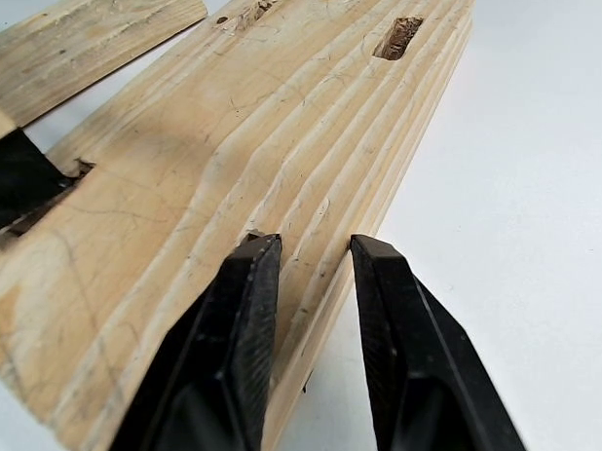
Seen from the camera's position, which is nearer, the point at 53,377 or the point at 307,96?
the point at 53,377

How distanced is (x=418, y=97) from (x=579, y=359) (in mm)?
121

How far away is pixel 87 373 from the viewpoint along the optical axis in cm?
8.2

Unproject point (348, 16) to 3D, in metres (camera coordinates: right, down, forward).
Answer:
(0.027, -0.118, 0.169)

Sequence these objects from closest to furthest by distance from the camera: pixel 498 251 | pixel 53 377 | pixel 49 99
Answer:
pixel 53 377, pixel 498 251, pixel 49 99

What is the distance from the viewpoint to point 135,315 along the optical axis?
0.090 metres

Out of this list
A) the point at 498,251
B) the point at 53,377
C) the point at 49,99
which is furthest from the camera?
the point at 49,99

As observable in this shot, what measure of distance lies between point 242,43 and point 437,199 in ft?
0.433

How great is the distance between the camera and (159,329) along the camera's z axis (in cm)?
8.7

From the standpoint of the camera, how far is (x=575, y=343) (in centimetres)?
10.4

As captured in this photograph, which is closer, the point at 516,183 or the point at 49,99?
the point at 516,183

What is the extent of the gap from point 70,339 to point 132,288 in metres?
0.021

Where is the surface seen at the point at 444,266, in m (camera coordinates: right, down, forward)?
(0.060, 0.017, 0.122)

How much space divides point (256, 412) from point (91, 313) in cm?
6.3

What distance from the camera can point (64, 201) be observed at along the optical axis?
11.4 centimetres

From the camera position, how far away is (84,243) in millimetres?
105

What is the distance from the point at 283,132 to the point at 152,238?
6.7cm

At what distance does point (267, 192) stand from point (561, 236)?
0.419 ft

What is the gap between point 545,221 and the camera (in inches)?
5.08

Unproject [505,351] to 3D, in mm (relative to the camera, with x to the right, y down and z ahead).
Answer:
(75, 46, 105)

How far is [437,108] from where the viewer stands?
0.166m

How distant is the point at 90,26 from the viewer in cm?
21.7

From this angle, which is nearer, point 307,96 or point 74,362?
point 74,362
